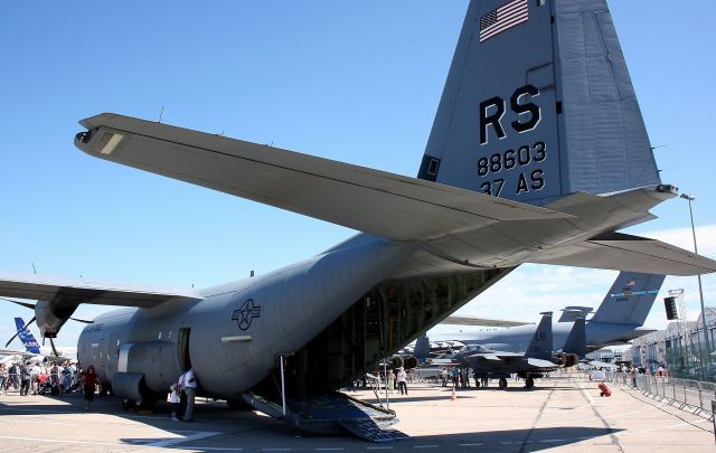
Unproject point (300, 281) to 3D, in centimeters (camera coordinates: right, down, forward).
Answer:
(-110, 105, 1156)

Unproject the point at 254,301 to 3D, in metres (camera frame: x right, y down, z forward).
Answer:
(-2.15, 1.56, 12.59)

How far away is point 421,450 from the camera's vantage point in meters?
9.45

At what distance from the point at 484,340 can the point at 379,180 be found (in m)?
38.5

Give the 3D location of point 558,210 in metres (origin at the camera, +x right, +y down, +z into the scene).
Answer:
(2.69, -0.21, 8.09)

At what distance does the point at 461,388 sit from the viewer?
3441cm

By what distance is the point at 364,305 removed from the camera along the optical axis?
13375 mm

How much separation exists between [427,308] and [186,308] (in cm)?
640

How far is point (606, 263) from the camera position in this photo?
35.3ft

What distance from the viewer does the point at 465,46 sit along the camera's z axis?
388 inches

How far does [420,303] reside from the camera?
13.1 metres

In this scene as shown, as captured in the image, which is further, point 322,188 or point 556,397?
point 556,397

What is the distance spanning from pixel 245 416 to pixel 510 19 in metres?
11.4

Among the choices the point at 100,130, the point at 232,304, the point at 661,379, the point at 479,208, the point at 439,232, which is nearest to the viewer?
the point at 100,130

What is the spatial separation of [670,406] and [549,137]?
1279 cm

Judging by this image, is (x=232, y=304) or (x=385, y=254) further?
(x=232, y=304)

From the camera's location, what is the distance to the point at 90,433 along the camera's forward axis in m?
11.4

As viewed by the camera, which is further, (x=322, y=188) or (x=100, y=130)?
(x=322, y=188)

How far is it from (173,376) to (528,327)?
3208cm

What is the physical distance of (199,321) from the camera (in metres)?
14.3

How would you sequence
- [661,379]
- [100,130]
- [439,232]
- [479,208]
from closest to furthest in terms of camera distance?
[100,130] < [479,208] < [439,232] < [661,379]

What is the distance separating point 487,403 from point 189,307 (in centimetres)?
1130

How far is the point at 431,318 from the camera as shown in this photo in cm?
1281
